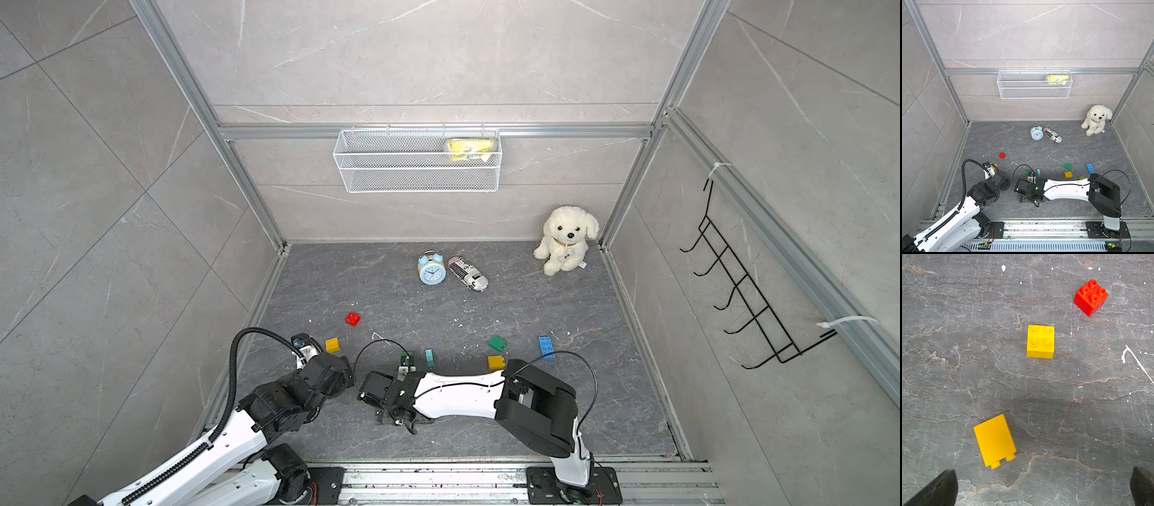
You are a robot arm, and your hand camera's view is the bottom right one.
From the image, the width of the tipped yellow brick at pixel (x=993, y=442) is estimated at 0.03 meters.
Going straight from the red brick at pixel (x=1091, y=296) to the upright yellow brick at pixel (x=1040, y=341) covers 0.09 meters.
